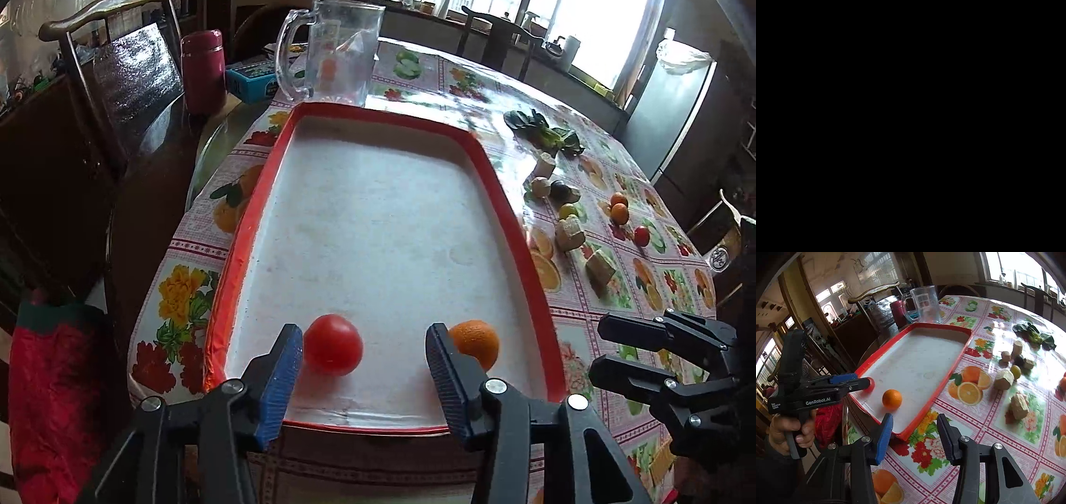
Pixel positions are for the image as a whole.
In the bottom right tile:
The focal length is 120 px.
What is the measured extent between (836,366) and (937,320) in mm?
1122

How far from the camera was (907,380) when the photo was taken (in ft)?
0.803

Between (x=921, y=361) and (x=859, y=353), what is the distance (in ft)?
3.732

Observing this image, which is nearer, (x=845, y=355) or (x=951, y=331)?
(x=951, y=331)

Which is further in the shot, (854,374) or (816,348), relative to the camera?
(816,348)

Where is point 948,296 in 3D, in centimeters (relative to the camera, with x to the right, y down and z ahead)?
(16.8, -43.1, 44.3)

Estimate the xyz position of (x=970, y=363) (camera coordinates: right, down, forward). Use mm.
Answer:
(119, -46, 230)

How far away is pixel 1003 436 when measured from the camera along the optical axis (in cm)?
12.5

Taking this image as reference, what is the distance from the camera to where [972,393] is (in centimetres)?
18.6

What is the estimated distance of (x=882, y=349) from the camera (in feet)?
1.029

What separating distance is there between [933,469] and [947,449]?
0.084 meters

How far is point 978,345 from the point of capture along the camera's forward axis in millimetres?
261

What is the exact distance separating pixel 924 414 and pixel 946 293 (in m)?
1.937

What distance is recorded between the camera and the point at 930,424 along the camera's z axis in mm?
174

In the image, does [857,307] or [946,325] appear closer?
[946,325]

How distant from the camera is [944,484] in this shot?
11.1 centimetres

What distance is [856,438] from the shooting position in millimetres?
188
